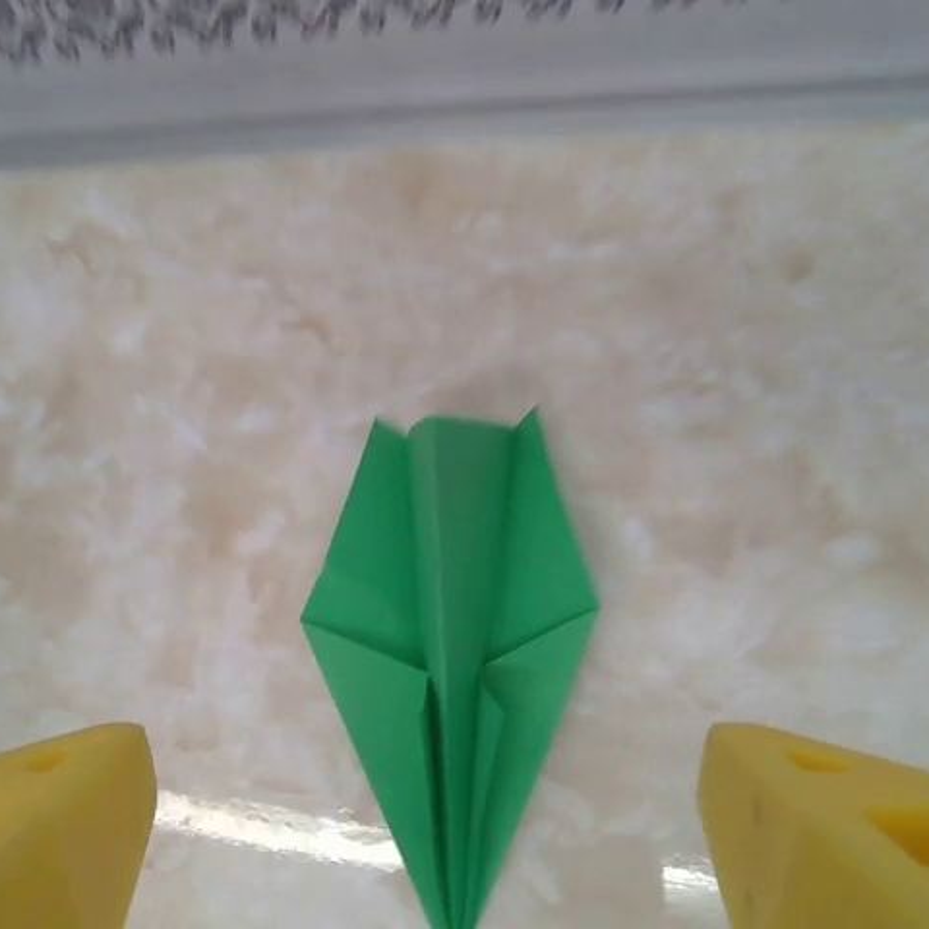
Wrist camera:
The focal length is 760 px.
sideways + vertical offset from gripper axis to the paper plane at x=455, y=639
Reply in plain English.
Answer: Shift 1.1 centimeters right and 10.4 centimeters down.
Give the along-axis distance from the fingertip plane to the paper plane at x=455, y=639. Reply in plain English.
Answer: 15.6 centimeters from the fingertips.
